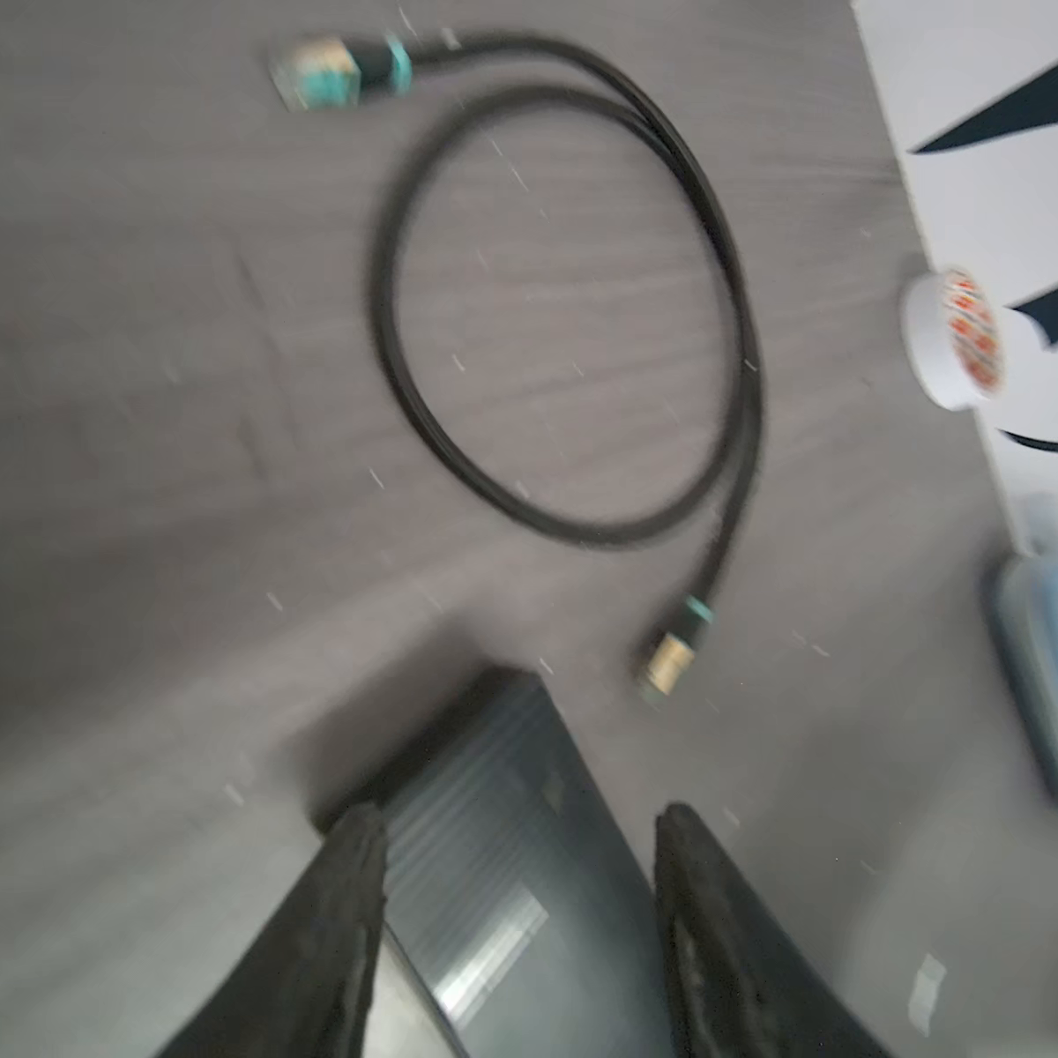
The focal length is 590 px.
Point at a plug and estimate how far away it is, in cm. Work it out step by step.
Location: (326, 71)
Edges: (273, 76), (411, 67)
Span in the image = sqrt((411 - 273)^2 + (76 - 67)^2) = 138 px
Actual span ≈ 4.5 cm
Depth = focal length * actual span / span in the image = 590 * 4.5 / 138 = 19.2 cm
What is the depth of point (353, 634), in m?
0.172
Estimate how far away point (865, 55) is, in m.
0.451
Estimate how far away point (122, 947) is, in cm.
13.3
